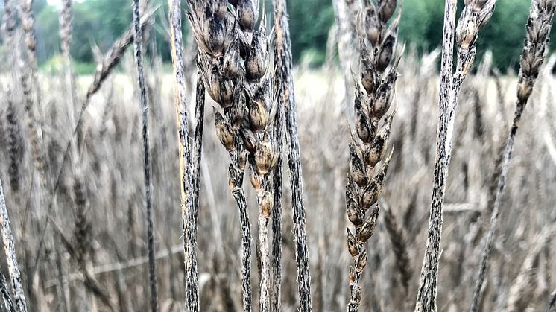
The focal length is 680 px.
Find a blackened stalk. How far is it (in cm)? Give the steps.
Position in the image: (197, 143)
Edges: (196, 226), (200, 73)
Span in pixels = sqrt((200 - 196)^2 + (226 - 73)^2) = 153 px
Physical span ≈ 3.2 cm
Depth = focal length * physical span / span in pixels = 680 * 3.2 / 153 = 14.2 cm
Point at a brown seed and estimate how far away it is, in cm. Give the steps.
Position in the image: (257, 56)
Edges: (253, 80), (261, 25)
Span in pixels = sqrt((261 - 253)^2 + (80 - 25)^2) = 56 px
Physical span ≈ 1.0 cm
Depth = focal length * physical span / span in pixels = 680 * 1.0 / 56 = 12.1 cm
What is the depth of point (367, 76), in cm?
11.8
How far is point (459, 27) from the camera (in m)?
0.13
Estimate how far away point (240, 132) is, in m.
0.13
